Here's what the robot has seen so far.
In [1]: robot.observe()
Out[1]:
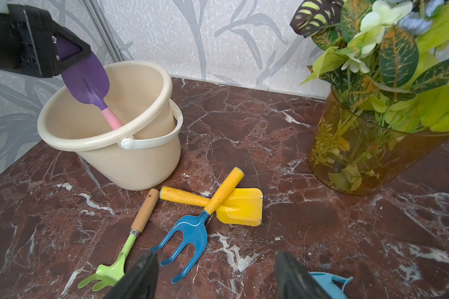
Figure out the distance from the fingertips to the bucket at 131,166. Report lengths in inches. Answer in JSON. {"result_in": 10.5}
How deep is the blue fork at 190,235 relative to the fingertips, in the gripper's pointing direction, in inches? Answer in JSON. {"result_in": 6.6}
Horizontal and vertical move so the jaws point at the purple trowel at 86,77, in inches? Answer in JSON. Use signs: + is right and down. {"right_in": -8.6, "down_in": -2.5}
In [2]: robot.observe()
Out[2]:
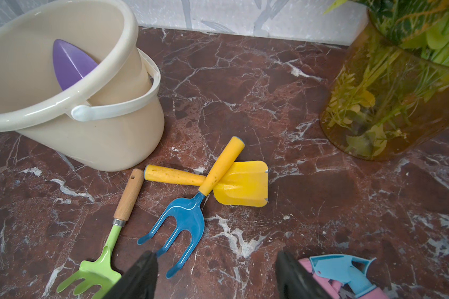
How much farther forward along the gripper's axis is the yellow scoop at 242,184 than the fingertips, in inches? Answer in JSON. {"result_in": 6.7}
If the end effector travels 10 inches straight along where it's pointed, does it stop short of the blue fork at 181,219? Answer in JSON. {"result": false}
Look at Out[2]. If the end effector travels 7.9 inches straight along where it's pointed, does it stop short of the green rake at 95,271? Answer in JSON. {"result": false}
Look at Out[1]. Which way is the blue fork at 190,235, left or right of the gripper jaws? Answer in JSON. {"result": "left"}
